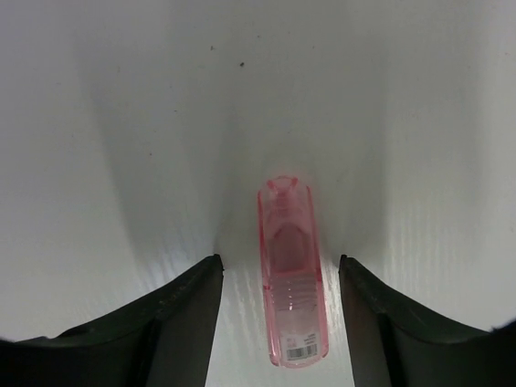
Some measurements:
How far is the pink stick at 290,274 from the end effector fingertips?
Roughly 9 millimetres.
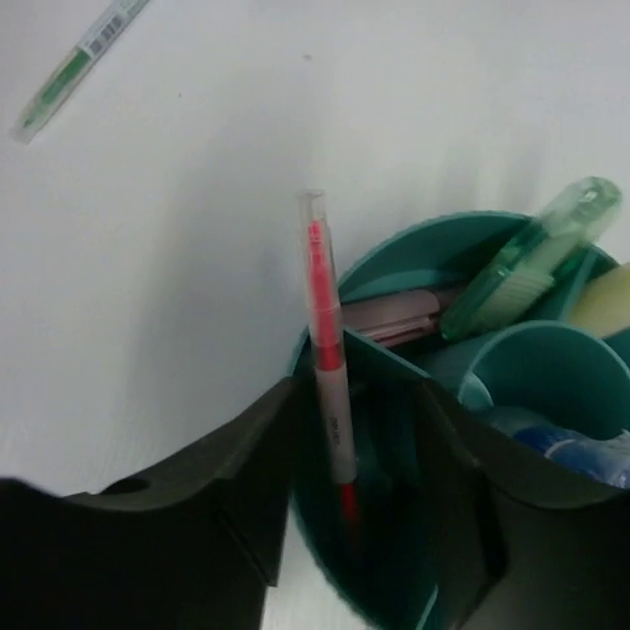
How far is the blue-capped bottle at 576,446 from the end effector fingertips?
Roughly 64 millimetres.
